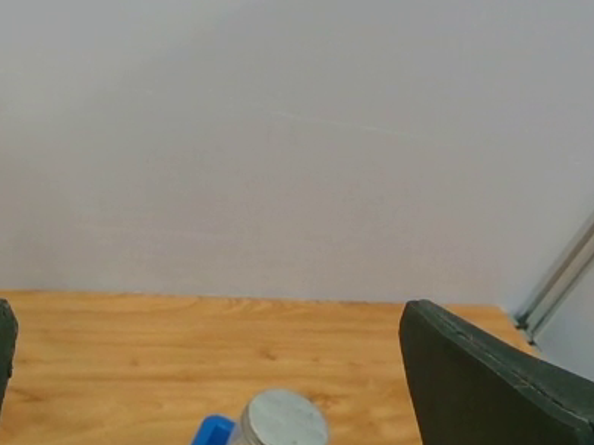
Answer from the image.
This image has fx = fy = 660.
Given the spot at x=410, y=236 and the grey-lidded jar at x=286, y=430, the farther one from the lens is the spot at x=410, y=236.
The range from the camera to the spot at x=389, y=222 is 77 cm.
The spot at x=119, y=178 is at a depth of 60 cm.
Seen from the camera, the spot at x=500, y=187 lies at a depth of 81 cm.
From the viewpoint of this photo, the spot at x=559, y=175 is 83 cm away.
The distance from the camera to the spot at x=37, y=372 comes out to 56 cm.
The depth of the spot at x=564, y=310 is 96 cm.
